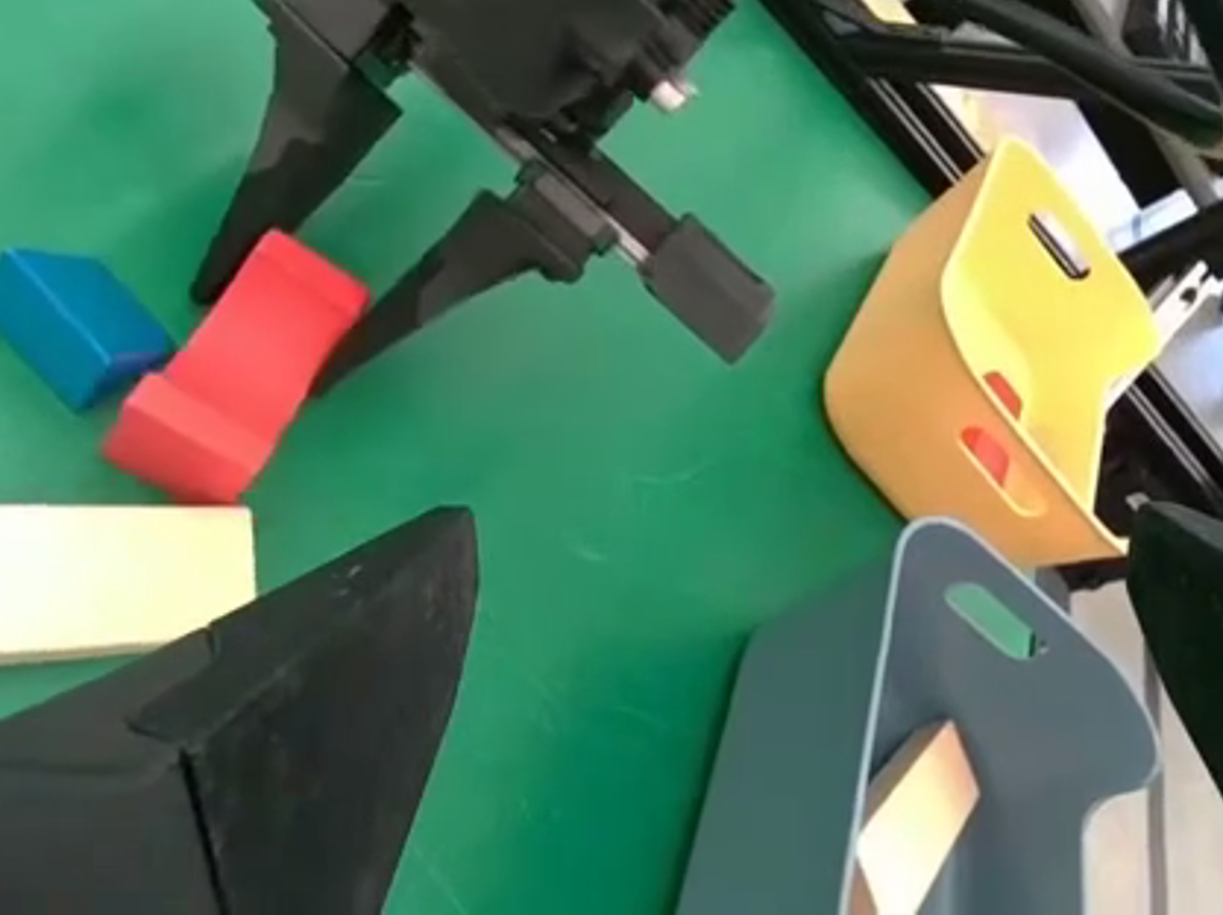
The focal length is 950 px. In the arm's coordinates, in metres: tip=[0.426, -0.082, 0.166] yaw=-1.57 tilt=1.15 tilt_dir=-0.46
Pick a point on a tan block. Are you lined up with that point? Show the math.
Tan block: at (74, 588)
Where the gripper would land, going straight down: (247, 789)
Error right in the image ≈ -0.046 m
Error up in the image ≈ 0.030 m
Image right, in the arm's axes = (cos(yaw), sin(yaw)) = (cos(-1.57), sin(-1.57)) = (0.001, -1.000)
Image up, in the arm's axes = (-sin(yaw), cos(yaw)) = (1.000, 0.001)
Move = error right × image right + error up × image up = -0.046 × (0.001, -1.000) + 0.030 × (1.000, 0.001) = (0.030, 0.046) m
New position = tip + move = (0.426, -0.082) + (0.030, 0.046) = (0.456, -0.036) m
Distance to move = √(0.030² + 0.046²) = 0.055 m
Lined up (within 0.02 m)? 0.055 ≥ 0.02, so no
